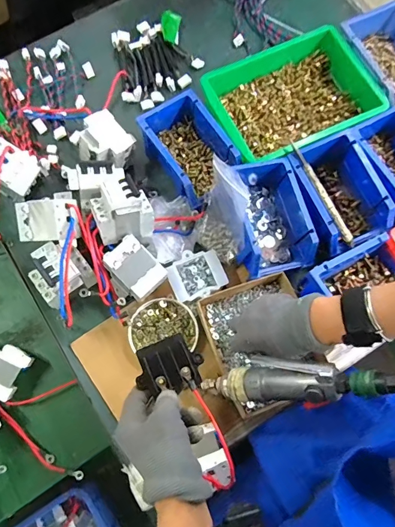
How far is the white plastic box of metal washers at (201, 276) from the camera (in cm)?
56.2
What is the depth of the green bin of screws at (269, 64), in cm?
62.6
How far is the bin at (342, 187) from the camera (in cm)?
57.4
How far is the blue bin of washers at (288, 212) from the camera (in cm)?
55.6
